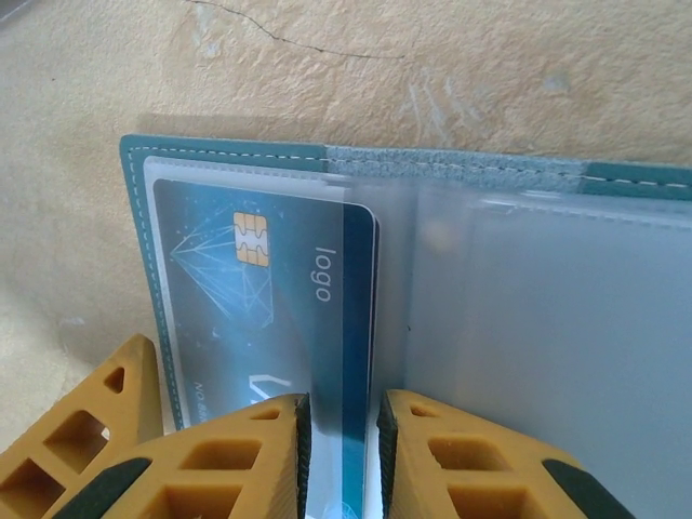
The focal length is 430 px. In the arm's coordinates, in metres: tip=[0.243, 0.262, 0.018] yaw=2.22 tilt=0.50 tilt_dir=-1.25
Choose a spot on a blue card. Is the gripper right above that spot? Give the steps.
Blue card: at (249, 303)
Where the gripper would land: (346, 410)
Offset right in the picture ≈ -0.025 m
Offset up in the picture ≈ 0.022 m
Picture right, in the arm's axes = (cos(yaw), sin(yaw)) = (cos(2.22), sin(2.22)) = (-0.605, 0.797)
Picture up, in the arm's axes = (-sin(yaw), cos(yaw)) = (-0.797, -0.605)
Move = offset right × picture right + offset up × picture up = -0.025 × (-0.605, 0.797) + 0.022 × (-0.797, -0.605) = (-0.002, -0.033) m
Goal = tip + move = (0.243, 0.262) + (-0.002, -0.033) = (0.241, 0.229) m
Length of the move = √((-0.002)² + (-0.033)²) = 0.033 m
Lined up (within 0.02 m)? 0.033 ≥ 0.02, so no
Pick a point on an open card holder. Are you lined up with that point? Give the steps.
Open card holder: at (508, 168)
Where the gripper would land: (346, 410)
Offset right in the picture ≈ 0.027 m
Offset up in the picture ≈ 0.054 m
Picture right, in the arm's axes = (cos(yaw), sin(yaw)) = (cos(2.22), sin(2.22)) = (-0.605, 0.797)
Picture up, in the arm's axes = (-sin(yaw), cos(yaw)) = (-0.797, -0.605)
Move = offset right × picture right + offset up × picture up = 0.027 × (-0.605, 0.797) + 0.054 × (-0.797, -0.605) = (-0.059, -0.011) m
Goal = tip + move = (0.243, 0.262) + (-0.059, -0.011) = (0.184, 0.251) m
Length of the move = √((-0.059)² + (-0.011)²) = 0.060 m
Lined up (within 0.02 m)? 0.060 ≥ 0.02, so no
